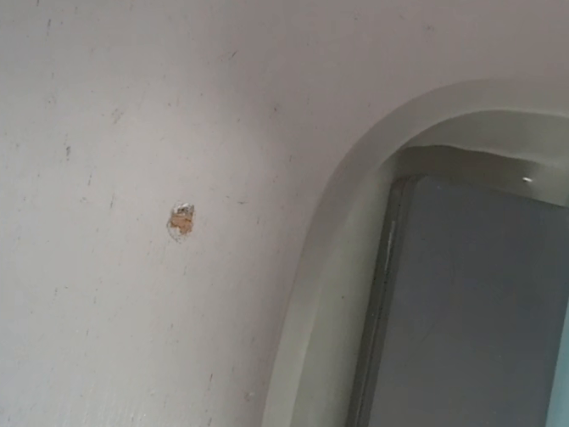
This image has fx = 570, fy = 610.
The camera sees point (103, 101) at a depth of 20.5 centimeters.
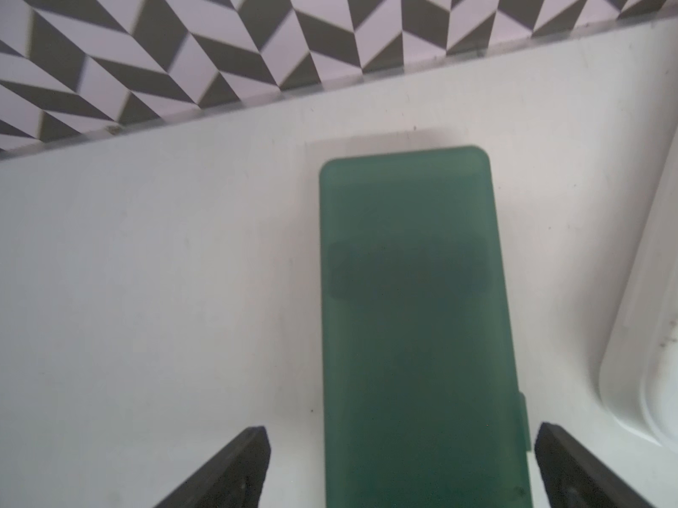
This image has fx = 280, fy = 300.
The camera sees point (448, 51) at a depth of 16.4 centimeters.
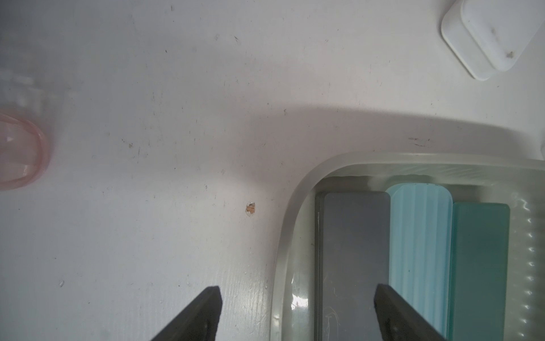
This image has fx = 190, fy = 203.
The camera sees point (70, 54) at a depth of 16.1 centimeters.
